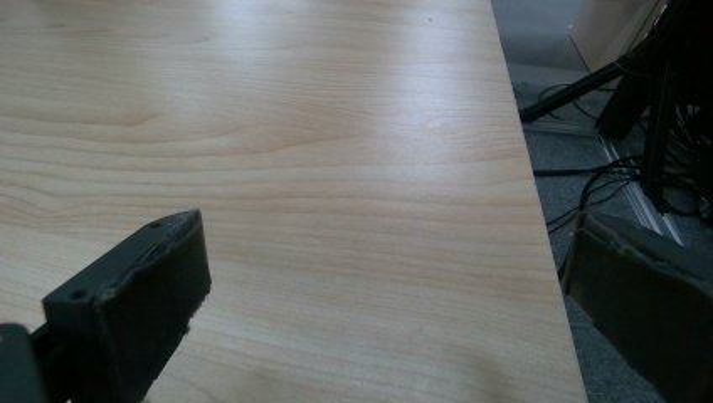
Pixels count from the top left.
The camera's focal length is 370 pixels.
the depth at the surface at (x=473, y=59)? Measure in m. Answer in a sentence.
The picture puts the surface at (x=473, y=59) at a depth of 0.253 meters.
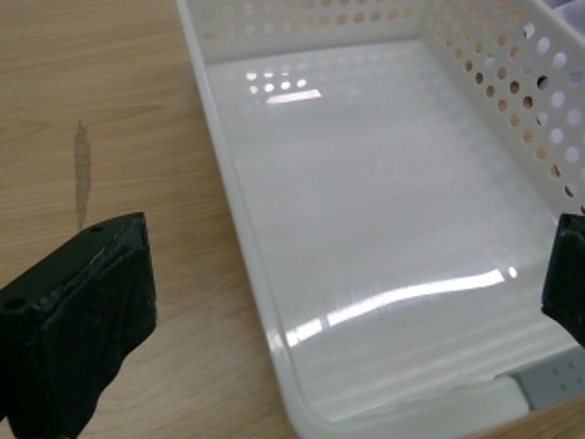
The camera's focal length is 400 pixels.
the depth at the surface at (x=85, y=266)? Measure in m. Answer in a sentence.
The picture puts the surface at (x=85, y=266) at a depth of 0.067 meters.
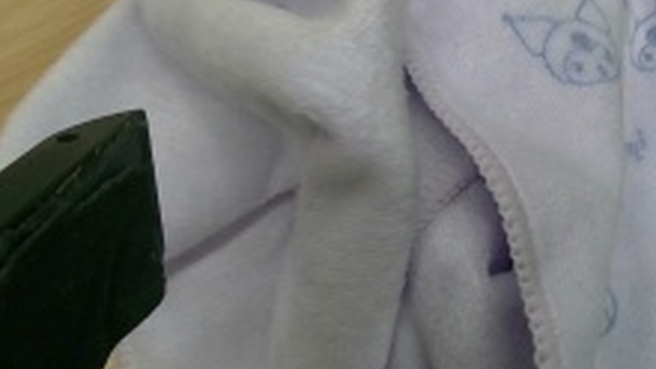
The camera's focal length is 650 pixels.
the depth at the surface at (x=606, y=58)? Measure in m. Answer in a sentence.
The picture puts the surface at (x=606, y=58) at a depth of 0.140 meters.
